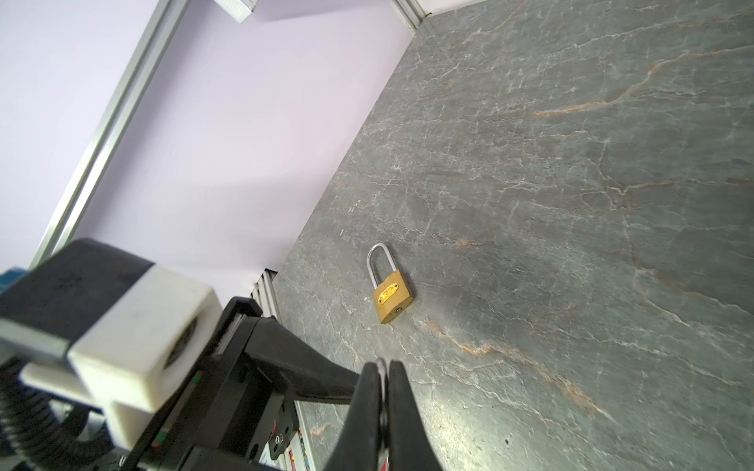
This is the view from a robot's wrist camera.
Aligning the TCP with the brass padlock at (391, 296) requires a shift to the right.
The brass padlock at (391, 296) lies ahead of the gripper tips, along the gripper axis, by 21.3cm.
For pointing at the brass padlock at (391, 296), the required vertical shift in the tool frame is down.
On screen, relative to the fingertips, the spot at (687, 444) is lower.
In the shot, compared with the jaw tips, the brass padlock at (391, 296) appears higher.
